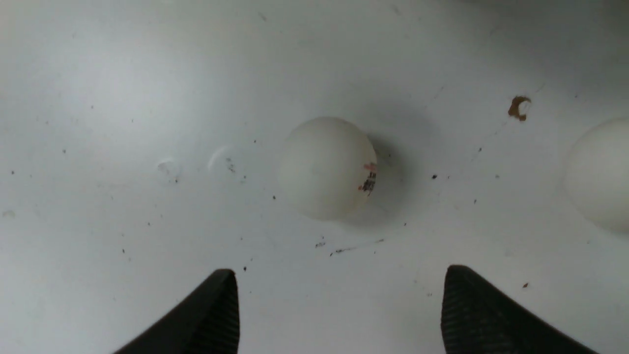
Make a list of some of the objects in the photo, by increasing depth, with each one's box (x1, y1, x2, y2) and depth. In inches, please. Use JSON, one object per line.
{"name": "white ping pong ball", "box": [564, 118, 629, 233], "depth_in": 6.2}
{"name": "white ping pong ball", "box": [278, 117, 377, 220], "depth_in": 6.3}

